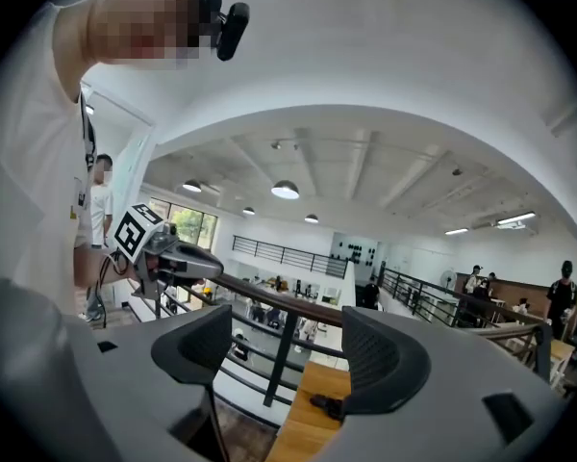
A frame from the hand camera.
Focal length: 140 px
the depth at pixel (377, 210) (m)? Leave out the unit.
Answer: 6.24
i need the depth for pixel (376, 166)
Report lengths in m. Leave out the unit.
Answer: 3.64
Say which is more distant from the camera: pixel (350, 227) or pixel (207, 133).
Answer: pixel (350, 227)
